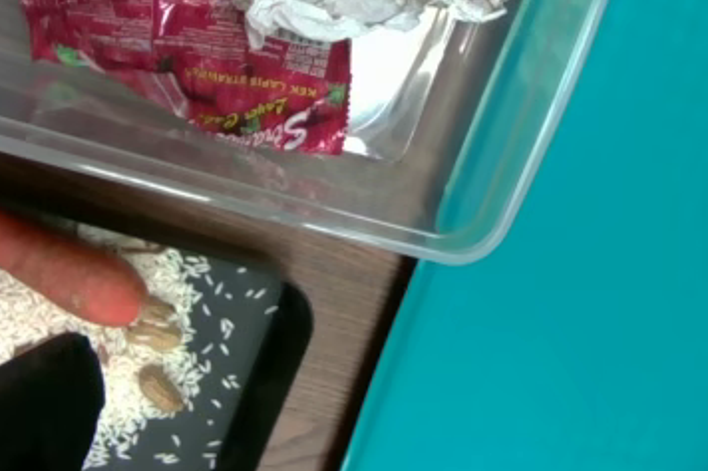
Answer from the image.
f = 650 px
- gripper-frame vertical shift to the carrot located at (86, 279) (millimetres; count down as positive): 98
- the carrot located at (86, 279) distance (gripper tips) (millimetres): 221
